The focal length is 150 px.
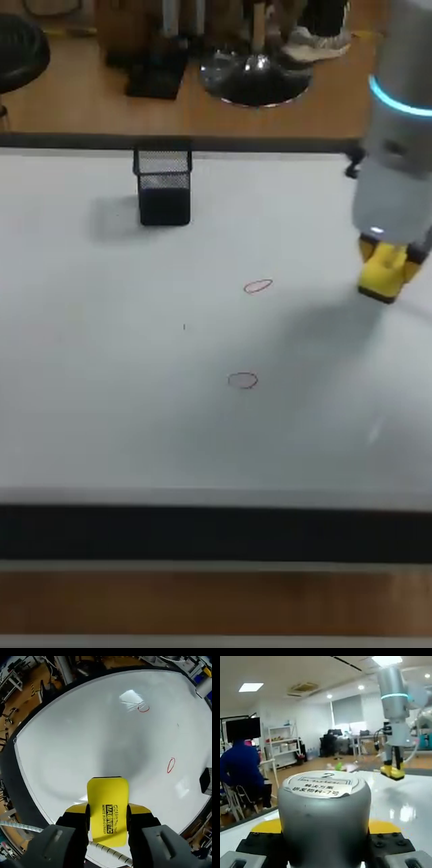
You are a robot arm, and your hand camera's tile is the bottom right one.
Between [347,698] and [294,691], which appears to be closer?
[294,691]

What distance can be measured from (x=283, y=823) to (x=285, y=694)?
5365 mm

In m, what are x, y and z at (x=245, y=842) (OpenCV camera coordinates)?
(-0.046, 0.047, 0.066)

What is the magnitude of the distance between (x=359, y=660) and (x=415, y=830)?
3.496 meters

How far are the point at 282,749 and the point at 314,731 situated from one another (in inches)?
65.11

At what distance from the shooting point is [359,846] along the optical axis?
0.072 m

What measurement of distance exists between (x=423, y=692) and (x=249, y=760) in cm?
166.0

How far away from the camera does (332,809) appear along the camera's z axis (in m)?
0.063

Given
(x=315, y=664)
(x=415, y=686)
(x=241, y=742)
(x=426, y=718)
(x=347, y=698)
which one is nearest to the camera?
(x=415, y=686)

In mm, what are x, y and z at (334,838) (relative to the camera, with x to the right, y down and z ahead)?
(4, 37, 64)

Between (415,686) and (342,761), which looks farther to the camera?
(342,761)

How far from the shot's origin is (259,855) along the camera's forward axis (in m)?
0.056

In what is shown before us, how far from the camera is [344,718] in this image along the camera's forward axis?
583.6 cm

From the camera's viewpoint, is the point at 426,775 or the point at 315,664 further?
the point at 315,664

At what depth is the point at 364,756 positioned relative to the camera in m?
5.005

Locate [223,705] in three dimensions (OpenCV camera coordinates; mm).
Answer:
(-3646, -1971, 3976)

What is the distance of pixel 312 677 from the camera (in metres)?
3.477

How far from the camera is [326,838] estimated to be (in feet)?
0.210

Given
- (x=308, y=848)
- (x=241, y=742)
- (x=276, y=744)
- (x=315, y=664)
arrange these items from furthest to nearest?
(x=276, y=744), (x=315, y=664), (x=241, y=742), (x=308, y=848)

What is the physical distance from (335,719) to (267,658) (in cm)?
423.7

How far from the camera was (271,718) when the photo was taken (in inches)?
191.15

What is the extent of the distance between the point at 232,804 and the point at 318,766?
313.2 cm

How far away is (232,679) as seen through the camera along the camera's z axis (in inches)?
98.84
